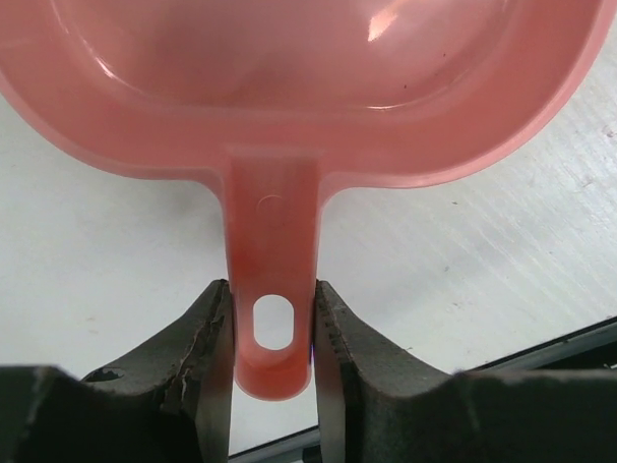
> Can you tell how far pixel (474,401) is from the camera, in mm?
I'd estimate 33 millimetres.
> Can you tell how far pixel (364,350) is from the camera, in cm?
Pixel (364,350) sits about 8.6 centimetres away.
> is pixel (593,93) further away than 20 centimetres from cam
no
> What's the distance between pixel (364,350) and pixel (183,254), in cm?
They're about 11.9 centimetres apart.
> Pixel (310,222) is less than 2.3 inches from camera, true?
no
